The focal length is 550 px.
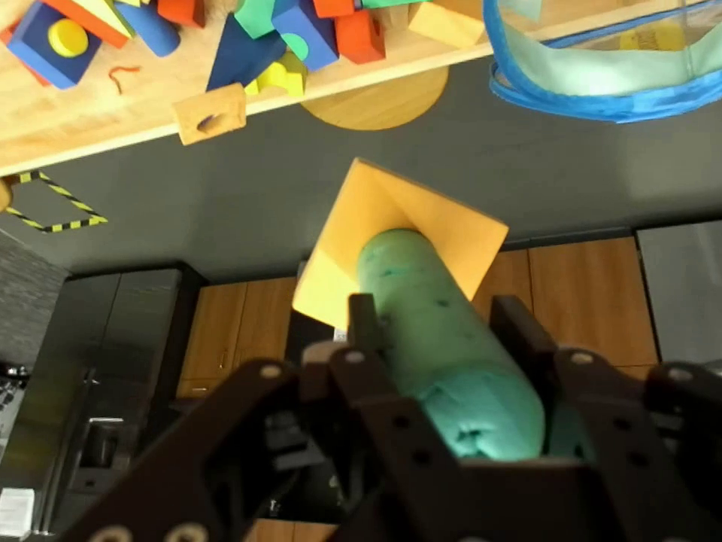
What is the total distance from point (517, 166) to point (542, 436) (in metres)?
2.215

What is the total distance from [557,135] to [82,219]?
7.157 feet

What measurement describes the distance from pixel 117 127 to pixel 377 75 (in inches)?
15.64

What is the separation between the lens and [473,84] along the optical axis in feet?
6.108

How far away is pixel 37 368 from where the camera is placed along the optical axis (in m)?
2.878

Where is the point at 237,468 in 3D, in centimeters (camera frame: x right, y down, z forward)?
(-2.2, 3.5, 9.6)

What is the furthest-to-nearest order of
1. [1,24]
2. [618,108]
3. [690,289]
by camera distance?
[690,289]
[1,24]
[618,108]

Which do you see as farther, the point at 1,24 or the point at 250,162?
the point at 250,162

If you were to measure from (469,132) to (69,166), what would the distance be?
5.465 ft

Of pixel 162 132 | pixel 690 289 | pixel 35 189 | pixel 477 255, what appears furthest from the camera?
pixel 35 189

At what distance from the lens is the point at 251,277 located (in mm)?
3041

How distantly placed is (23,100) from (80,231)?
2.191m

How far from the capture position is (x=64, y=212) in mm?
2618

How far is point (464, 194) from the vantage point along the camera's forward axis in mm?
2381

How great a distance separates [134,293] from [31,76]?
7.732 ft

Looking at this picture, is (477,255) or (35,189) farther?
(35,189)

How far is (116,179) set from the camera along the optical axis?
2361mm

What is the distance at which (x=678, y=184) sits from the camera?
223.7cm

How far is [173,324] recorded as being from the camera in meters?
2.791

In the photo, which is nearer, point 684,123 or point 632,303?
point 684,123

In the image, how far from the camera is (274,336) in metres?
2.735

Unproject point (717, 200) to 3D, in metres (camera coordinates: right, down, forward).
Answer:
(1.437, -0.284, 2.291)

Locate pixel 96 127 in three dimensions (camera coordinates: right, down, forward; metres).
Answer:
(-0.393, -0.213, 0.805)
